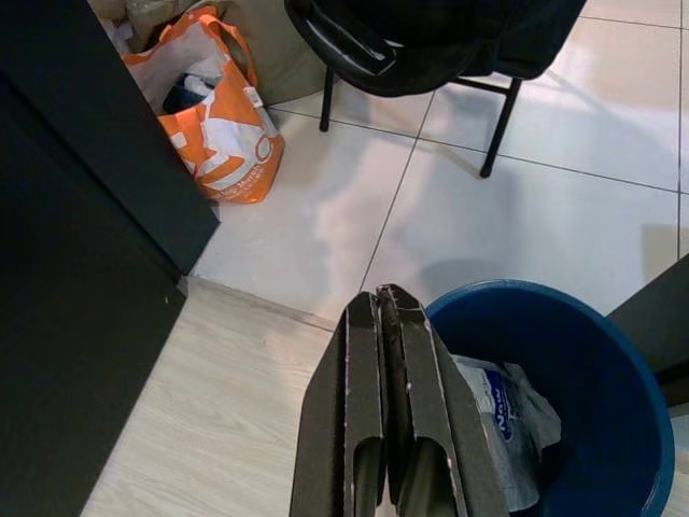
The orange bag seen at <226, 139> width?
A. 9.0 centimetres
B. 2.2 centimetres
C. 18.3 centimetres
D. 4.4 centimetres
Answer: C
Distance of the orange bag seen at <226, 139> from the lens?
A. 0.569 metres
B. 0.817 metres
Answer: B
